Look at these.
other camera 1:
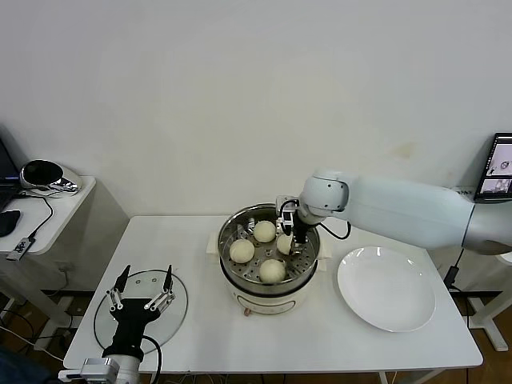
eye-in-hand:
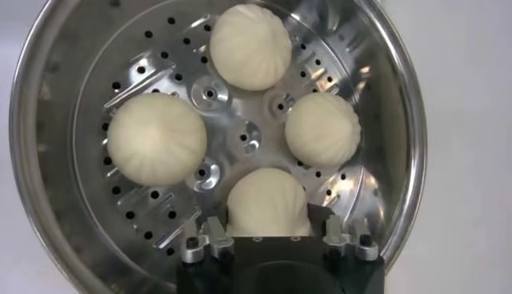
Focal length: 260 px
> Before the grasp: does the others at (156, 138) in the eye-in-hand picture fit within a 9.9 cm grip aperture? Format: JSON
{"value": true}
